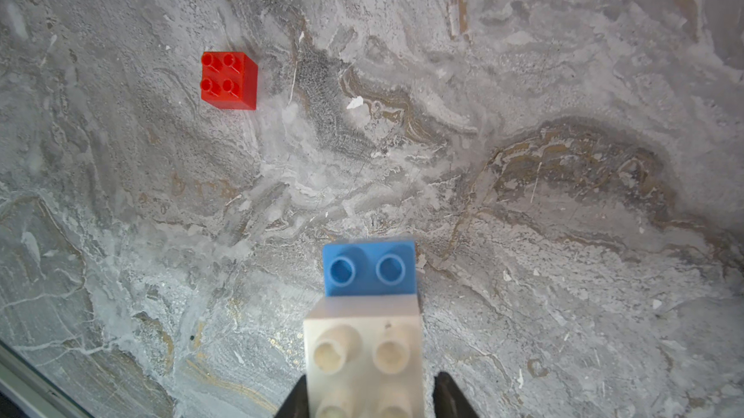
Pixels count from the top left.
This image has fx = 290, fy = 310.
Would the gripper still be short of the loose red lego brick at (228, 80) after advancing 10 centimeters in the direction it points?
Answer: Yes.
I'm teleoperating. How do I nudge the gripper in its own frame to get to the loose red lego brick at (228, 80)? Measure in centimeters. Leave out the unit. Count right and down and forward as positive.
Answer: -10.5, -8.3, 15.9
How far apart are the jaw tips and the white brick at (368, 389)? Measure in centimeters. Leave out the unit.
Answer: 2.2
